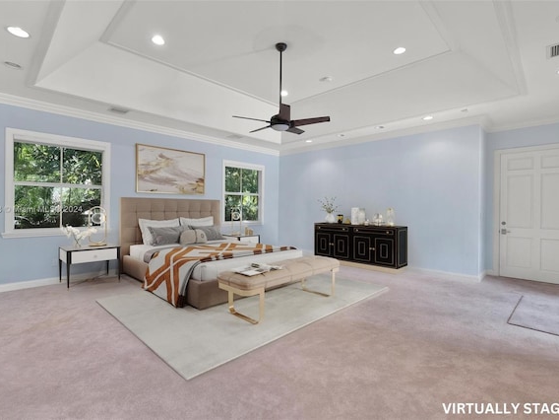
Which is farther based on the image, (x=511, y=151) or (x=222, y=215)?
(x=222, y=215)

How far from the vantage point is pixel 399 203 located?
237 inches

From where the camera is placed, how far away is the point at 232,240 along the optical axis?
19.2 ft

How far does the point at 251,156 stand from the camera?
7344 mm

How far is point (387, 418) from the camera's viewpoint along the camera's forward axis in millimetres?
1795

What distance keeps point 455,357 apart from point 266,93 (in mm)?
3814

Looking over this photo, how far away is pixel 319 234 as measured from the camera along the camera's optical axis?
6756 mm

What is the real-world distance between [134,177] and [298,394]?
15.1 ft

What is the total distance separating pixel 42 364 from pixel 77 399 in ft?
2.16

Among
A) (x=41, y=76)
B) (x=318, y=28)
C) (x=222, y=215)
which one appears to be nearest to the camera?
(x=318, y=28)

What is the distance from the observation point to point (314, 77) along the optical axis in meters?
3.88

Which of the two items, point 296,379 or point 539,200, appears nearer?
point 296,379

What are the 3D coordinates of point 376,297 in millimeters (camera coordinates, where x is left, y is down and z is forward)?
(-1302, 1174, 4146)

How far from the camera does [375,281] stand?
498 cm

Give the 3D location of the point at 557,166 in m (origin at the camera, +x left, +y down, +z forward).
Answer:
(-4.42, -0.70, 4.97)

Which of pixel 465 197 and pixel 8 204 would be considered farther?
pixel 465 197

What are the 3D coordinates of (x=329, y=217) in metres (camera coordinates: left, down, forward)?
(-1.09, 0.16, 6.75)

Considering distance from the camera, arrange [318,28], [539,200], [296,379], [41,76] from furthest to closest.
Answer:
[539,200]
[41,76]
[318,28]
[296,379]

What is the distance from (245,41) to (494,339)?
3.71 meters

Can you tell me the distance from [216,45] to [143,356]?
2977 mm

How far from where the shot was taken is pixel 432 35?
289cm

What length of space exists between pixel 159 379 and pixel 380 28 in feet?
11.2

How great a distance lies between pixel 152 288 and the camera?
13.3ft
